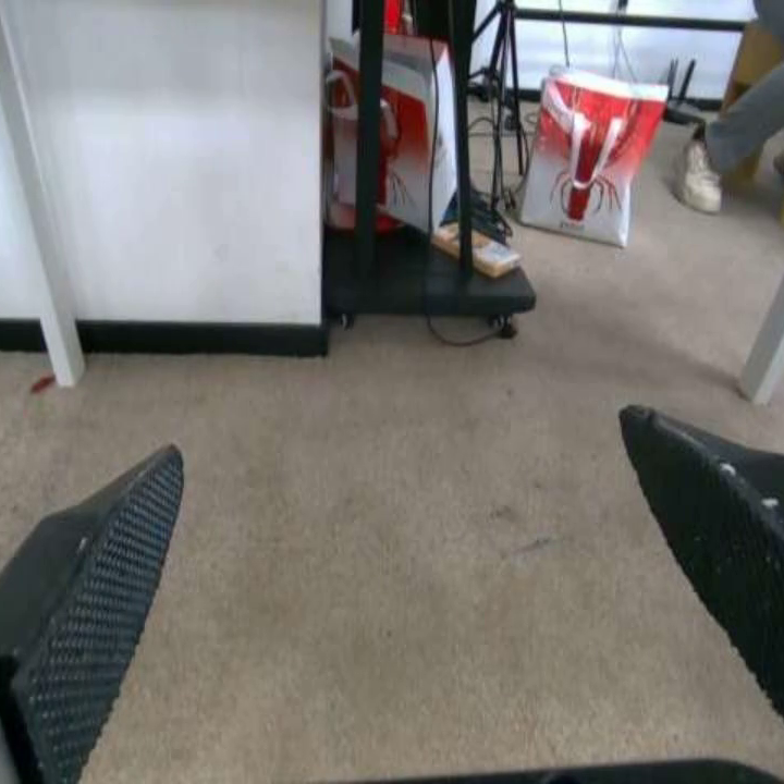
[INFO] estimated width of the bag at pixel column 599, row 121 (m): 0.26
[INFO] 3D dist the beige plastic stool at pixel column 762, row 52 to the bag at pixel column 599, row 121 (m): 0.79
